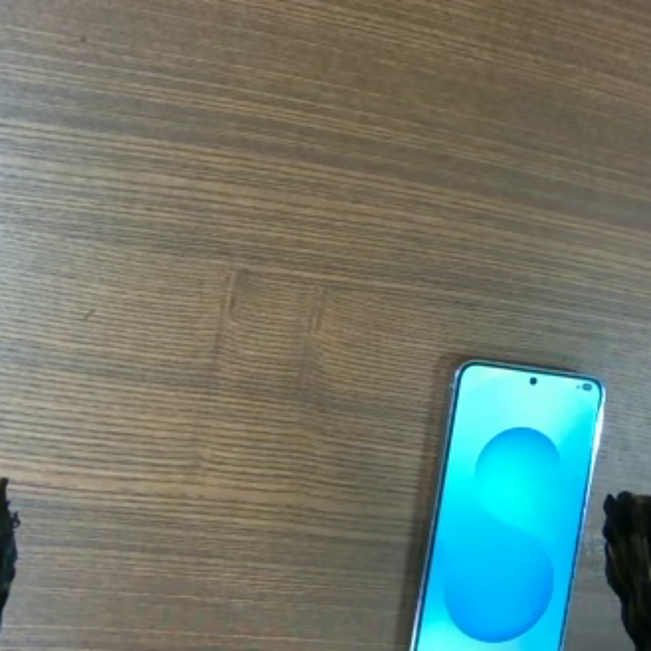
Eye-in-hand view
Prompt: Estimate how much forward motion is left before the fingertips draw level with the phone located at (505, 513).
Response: That'd be 5.4 inches.

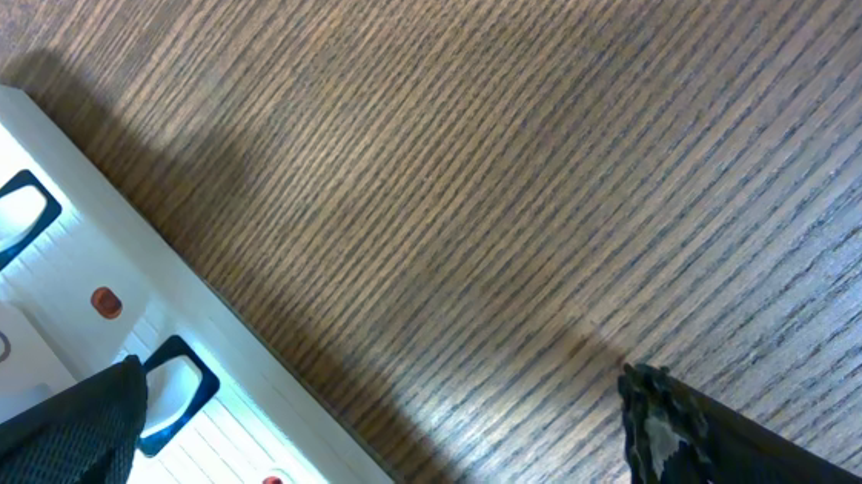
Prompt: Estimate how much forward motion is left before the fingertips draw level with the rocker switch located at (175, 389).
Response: That'd be 0.2 inches.

